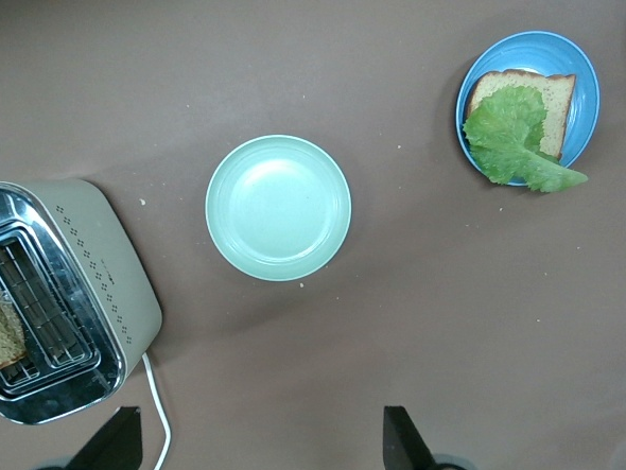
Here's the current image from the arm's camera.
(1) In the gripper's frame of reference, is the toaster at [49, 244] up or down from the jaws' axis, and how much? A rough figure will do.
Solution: The gripper should go 6 cm up.
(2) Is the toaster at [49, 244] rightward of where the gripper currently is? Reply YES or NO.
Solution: NO.
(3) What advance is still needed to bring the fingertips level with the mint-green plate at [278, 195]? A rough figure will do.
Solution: It's 42 cm.
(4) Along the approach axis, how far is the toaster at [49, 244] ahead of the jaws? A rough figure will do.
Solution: The toaster at [49, 244] is 24 cm ahead.
